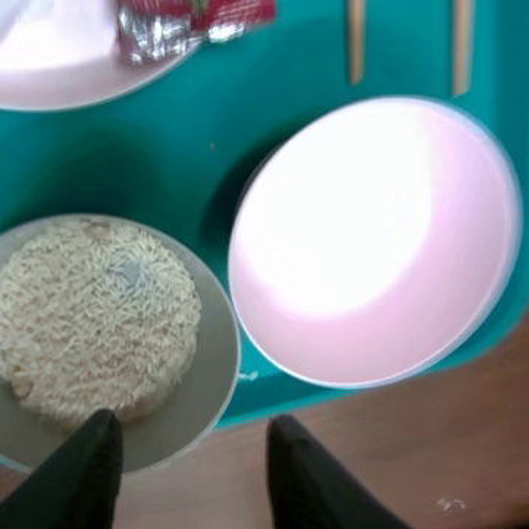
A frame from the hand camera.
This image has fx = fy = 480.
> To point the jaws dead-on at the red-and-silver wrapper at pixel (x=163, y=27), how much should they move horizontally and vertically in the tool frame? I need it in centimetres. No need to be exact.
left by 1 and up by 7
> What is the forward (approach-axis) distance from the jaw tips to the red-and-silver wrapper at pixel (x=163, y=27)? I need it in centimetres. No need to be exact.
12
